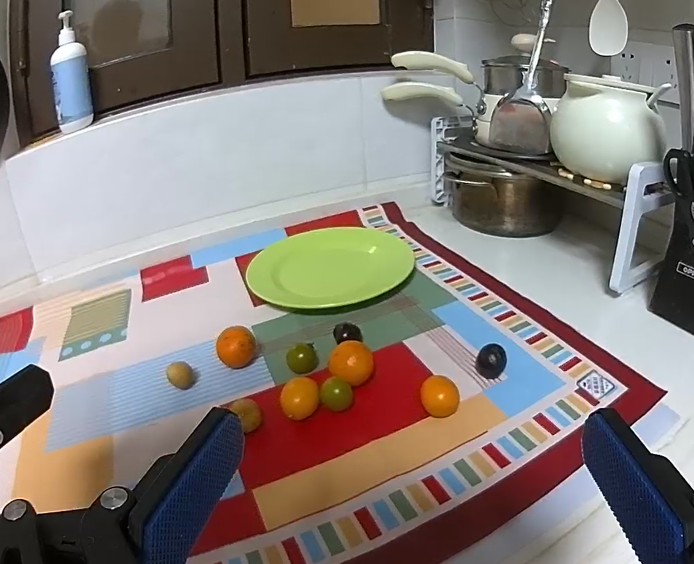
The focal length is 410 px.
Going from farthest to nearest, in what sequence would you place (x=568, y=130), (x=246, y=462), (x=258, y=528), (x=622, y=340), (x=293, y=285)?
(x=293, y=285) > (x=568, y=130) > (x=622, y=340) > (x=246, y=462) > (x=258, y=528)

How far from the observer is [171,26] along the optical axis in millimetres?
516

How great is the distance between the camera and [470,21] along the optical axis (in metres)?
0.611

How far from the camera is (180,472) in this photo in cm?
7.9

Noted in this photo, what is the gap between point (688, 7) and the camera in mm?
329

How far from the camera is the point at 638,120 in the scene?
34.9cm

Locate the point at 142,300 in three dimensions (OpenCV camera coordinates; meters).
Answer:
(-0.292, 0.025, 0.533)

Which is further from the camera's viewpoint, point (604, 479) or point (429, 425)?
point (429, 425)

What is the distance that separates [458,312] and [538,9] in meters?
0.502

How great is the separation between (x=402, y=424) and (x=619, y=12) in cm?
56.5

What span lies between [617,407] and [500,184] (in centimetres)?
37.3

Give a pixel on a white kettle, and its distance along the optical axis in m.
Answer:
(608, 135), 0.369 m

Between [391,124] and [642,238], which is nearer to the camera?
[642,238]

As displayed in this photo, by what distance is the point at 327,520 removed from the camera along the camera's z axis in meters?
0.241

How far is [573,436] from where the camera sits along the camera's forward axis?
0.878ft

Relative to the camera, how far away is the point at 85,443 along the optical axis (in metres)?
0.308

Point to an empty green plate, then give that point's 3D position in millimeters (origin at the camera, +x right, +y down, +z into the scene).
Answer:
(330,267), at (-22, -19, 549)

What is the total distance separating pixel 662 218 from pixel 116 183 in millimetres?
831

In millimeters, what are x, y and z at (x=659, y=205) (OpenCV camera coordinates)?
(368, -95, 382)
